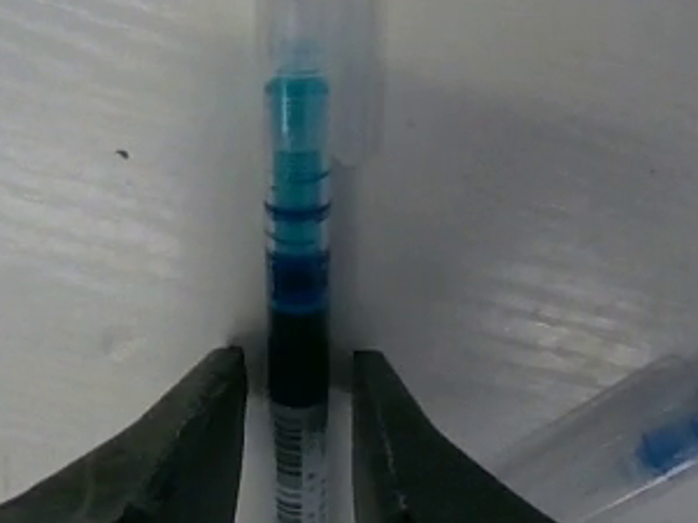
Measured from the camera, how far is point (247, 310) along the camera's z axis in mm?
144

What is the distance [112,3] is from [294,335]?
54 millimetres

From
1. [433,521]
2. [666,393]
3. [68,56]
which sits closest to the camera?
[433,521]

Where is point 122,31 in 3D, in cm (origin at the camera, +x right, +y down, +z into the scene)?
(-3.1, -3.2, 12.5)

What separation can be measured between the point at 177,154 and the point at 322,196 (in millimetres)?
22

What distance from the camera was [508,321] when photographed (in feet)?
0.476

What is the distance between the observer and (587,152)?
0.436ft

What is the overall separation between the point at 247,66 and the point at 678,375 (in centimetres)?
8.5

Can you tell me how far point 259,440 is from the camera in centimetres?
15.4

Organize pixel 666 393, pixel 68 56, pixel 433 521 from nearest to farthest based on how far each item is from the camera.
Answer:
1. pixel 433 521
2. pixel 68 56
3. pixel 666 393

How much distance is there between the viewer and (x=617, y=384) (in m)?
0.150

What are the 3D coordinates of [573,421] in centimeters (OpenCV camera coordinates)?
(3.7, 2.7, 15.4)

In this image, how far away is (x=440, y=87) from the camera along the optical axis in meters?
0.128

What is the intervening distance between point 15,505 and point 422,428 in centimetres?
4.7

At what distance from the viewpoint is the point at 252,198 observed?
136 mm

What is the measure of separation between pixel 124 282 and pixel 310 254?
1.21 inches

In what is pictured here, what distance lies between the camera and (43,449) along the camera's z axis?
0.156 meters

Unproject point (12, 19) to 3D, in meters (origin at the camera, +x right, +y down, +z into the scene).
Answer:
(-0.046, -0.033, 0.124)

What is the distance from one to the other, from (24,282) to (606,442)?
99mm

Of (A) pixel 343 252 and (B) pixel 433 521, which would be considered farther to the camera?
(A) pixel 343 252

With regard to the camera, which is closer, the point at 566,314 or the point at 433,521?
the point at 433,521

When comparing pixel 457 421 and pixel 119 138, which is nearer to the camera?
pixel 119 138

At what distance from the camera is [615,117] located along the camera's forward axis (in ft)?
0.428
